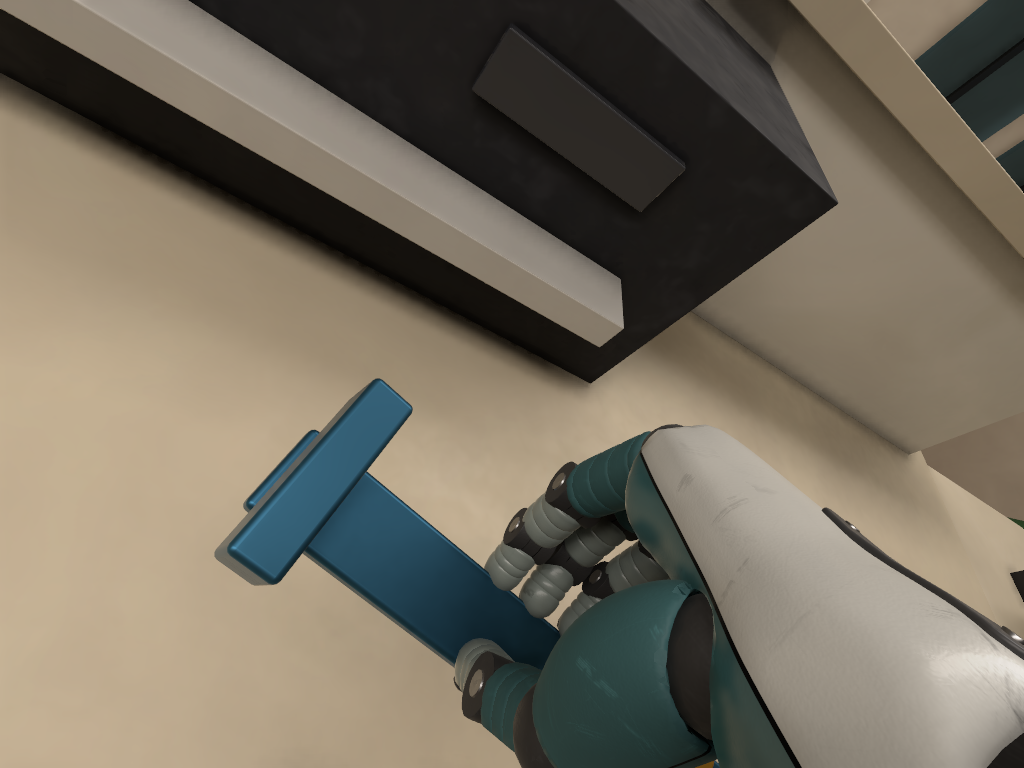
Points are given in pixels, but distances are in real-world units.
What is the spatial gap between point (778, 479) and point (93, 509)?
1.477 feet

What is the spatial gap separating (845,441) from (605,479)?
1.289 meters

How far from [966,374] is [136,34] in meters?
1.473

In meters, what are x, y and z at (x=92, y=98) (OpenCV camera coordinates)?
(-0.393, -0.267, 0.518)

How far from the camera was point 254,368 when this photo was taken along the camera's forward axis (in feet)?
1.669

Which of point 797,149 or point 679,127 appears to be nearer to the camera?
point 679,127

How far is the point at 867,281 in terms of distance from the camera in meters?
1.003

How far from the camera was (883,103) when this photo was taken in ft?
2.389

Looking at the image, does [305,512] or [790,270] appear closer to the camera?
[305,512]

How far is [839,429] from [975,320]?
32.6 centimetres

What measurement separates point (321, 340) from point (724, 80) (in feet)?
1.510

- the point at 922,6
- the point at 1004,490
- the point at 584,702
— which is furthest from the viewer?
the point at 1004,490

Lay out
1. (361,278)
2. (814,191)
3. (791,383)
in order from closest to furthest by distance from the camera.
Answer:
(814,191)
(361,278)
(791,383)

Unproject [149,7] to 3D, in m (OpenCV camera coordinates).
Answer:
(-0.274, -0.284, 0.418)

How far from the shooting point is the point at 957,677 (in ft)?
0.203

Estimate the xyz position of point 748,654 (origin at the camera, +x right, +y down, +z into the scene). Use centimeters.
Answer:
(3.2, 3.7, 7.5)

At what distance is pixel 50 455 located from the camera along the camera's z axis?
38.9cm

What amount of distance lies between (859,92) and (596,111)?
514 millimetres

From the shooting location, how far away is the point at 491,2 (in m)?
0.432

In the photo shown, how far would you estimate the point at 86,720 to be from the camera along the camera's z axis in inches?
13.22

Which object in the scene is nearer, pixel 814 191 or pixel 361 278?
pixel 814 191

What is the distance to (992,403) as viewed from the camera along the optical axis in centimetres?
123.7

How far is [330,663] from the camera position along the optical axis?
0.427 meters
